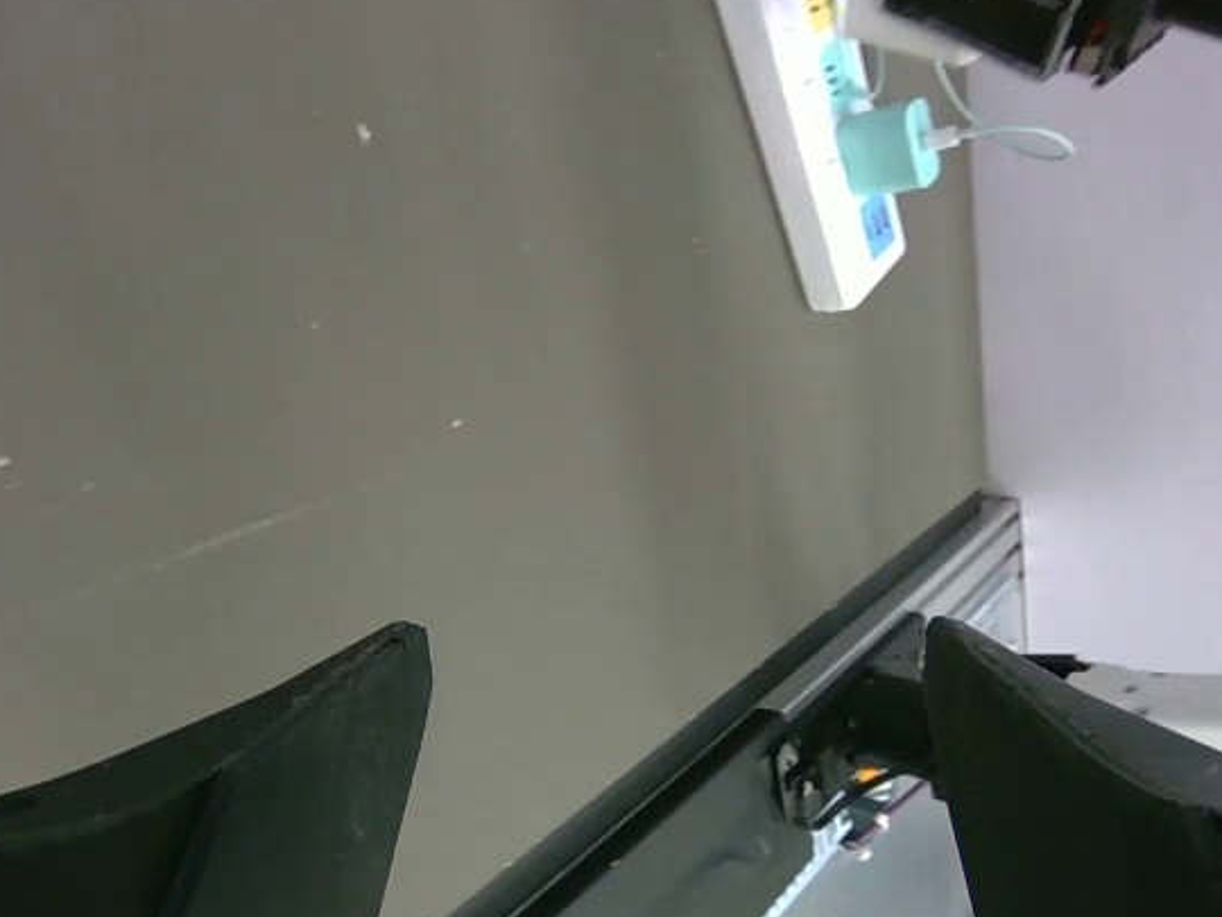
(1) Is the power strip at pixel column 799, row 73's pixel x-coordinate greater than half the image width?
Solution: yes
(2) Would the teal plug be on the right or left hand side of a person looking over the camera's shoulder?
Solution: right
